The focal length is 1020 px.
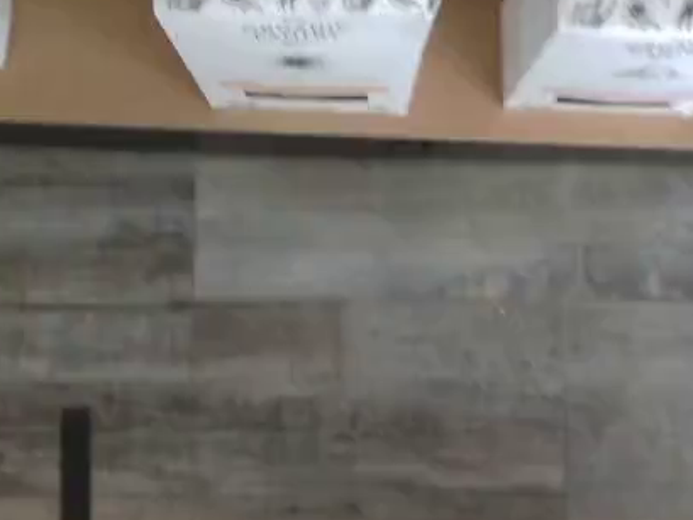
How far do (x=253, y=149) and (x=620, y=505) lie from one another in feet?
1.121

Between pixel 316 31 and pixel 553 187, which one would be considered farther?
pixel 553 187

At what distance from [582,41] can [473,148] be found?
237mm

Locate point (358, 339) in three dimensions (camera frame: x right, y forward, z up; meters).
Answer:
(0.008, 0.684, -0.053)

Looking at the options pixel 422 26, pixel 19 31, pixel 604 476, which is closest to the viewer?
pixel 422 26

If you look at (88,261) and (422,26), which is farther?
(88,261)

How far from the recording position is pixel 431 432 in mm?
678

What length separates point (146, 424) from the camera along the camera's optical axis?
2.235ft

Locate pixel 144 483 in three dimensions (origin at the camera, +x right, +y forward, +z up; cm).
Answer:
(-12.8, 67.8, -14.3)

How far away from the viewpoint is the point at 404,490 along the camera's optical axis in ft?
2.213

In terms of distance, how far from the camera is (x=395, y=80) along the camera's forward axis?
549mm

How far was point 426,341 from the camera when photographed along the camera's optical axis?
2.243 ft

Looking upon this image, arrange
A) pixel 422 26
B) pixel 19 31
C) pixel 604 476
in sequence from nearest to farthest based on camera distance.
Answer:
pixel 422 26, pixel 19 31, pixel 604 476

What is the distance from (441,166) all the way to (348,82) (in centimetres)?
16.2

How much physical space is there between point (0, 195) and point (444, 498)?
13.90 inches

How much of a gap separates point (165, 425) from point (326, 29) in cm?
32.1

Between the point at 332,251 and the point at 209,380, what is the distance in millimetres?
116

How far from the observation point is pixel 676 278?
0.686m

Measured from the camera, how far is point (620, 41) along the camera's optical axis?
459mm

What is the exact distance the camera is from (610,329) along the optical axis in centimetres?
68.2

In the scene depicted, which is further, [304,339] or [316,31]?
[304,339]

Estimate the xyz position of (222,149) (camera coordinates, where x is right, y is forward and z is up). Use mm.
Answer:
(-83, 699, 75)

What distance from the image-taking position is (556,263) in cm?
68.8
